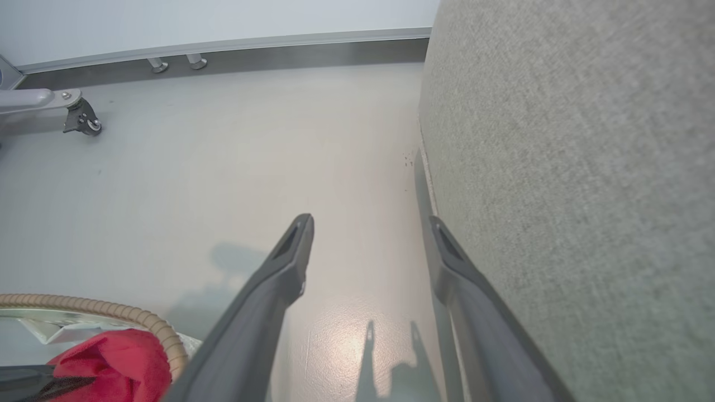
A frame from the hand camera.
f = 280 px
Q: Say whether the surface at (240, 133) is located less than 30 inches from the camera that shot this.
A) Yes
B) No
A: A
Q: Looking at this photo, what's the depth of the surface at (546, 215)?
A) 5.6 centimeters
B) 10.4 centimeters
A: B
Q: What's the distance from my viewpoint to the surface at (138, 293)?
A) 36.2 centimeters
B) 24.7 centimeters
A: A
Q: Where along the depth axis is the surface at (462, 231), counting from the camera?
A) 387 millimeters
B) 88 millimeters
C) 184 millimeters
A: C
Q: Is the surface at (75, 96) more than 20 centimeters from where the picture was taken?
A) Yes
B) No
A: A
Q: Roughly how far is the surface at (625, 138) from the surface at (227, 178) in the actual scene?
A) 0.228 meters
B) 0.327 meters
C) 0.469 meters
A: C
